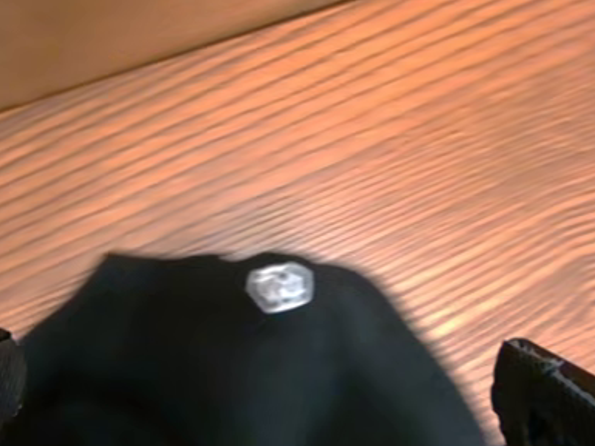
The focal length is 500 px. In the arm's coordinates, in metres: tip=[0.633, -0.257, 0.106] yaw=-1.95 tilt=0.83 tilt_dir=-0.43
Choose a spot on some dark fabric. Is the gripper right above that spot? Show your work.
Dark fabric: at (175, 372)
Where the gripper would land: (240, 366)
Gap right in the picture ≈ -0.024 m
Gap up in the picture ≈ -0.002 m
Picture right, in the arm's axes = (cos(yaw), sin(yaw)) = (cos(-1.95), sin(-1.95)) = (-0.370, -0.929)
Picture up, in the arm's axes = (-sin(yaw), cos(yaw)) = (0.929, -0.370)
Move = gap right × picture right + gap up × picture up = -0.024 × (-0.370, -0.929) + (-0.002) × (0.929, -0.370) = (0.007, 0.023) m
Goal = tip + move = (0.633, -0.257) + (0.007, 0.023) = (0.640, -0.234) m
Distance to move = √(0.007² + 0.023²) = 0.024 m
Lined up (within 0.02 m)? 0.024 ≥ 0.02, so no
